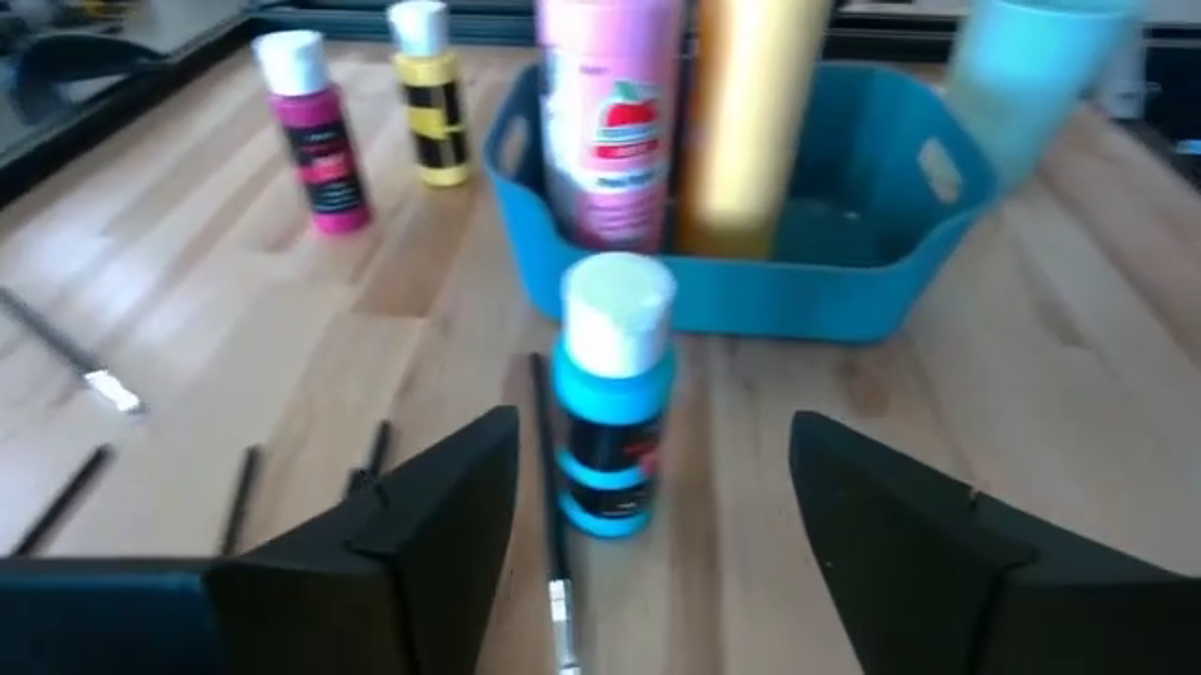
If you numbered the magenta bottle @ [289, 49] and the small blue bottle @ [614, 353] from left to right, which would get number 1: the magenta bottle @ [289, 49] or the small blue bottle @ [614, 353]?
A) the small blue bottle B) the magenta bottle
B
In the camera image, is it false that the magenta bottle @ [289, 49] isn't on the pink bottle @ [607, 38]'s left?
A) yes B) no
A
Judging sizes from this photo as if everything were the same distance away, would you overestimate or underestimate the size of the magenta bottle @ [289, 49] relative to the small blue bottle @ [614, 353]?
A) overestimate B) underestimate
B
